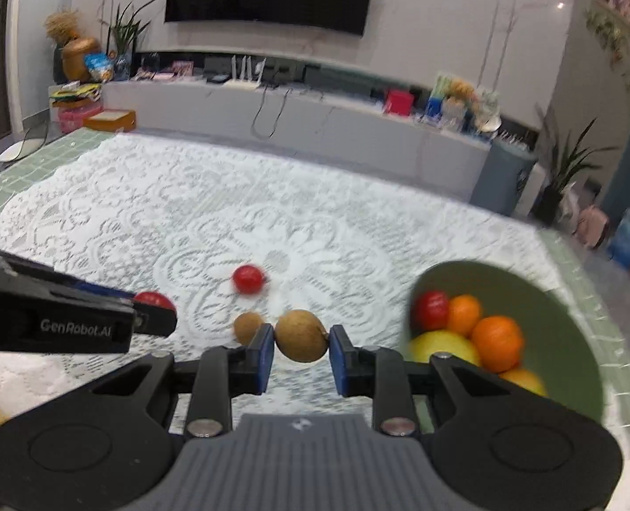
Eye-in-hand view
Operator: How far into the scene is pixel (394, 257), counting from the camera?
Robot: 1.3 ft
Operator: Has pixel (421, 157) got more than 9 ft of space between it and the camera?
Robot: no
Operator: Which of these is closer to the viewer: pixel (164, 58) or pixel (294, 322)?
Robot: pixel (294, 322)
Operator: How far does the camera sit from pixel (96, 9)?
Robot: 4.8 ft
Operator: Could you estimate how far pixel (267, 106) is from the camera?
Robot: 5.3 ft
